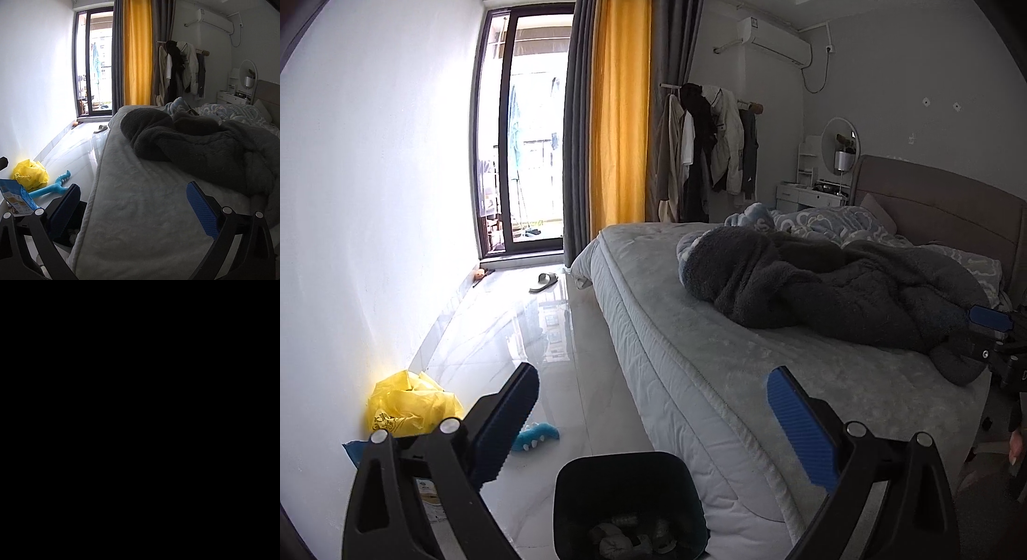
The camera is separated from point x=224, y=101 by 200 cm.
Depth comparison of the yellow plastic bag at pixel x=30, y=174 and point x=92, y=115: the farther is point x=92, y=115.
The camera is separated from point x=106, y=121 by 225 cm.
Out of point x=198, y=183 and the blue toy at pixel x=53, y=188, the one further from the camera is the blue toy at pixel x=53, y=188.
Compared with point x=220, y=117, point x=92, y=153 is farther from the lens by 56 cm.
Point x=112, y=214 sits 27 cm from the camera.
